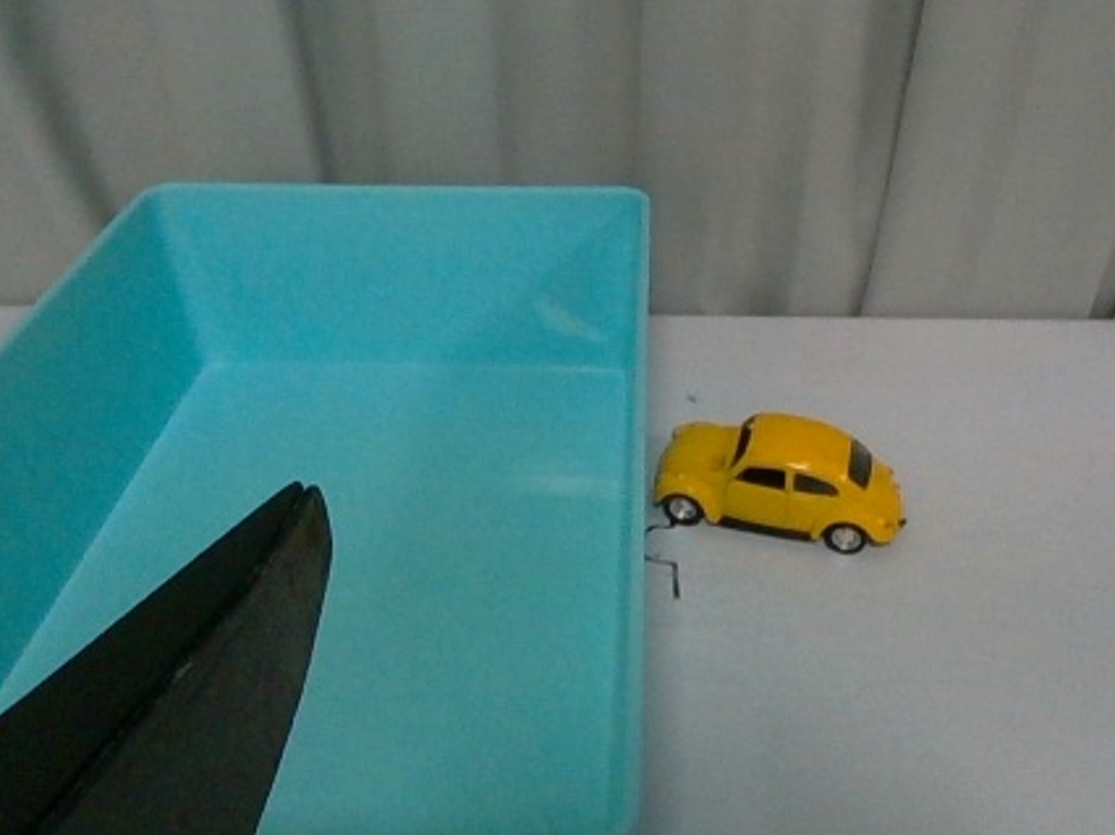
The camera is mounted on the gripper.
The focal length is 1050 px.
The true length of the toy seen at x=791, y=477, not its pixel size, is 10.4 centimeters.
The estimated width of the toy seen at x=791, y=477 is 5.0 centimeters.
Of the toy seen at x=791, y=477 and the turquoise bin seen at x=414, y=349, the lower depth value goes to the toy.
